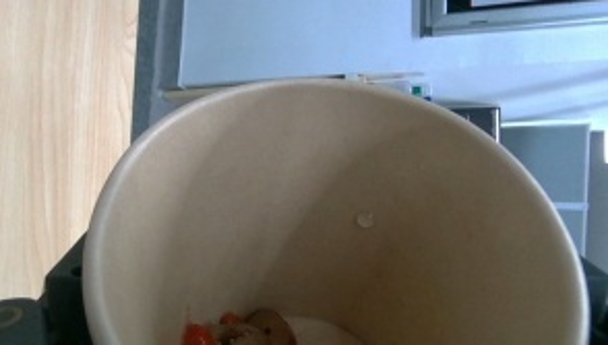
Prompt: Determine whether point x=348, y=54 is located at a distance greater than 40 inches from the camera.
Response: Yep.

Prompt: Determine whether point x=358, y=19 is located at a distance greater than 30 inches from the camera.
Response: Yep.

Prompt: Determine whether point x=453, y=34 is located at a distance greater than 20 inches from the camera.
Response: Yep.

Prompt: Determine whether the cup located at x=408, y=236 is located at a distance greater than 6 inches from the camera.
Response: Nope.

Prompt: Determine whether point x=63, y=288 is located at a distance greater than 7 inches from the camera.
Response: Nope.

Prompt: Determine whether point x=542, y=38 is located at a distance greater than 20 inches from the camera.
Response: Yep.

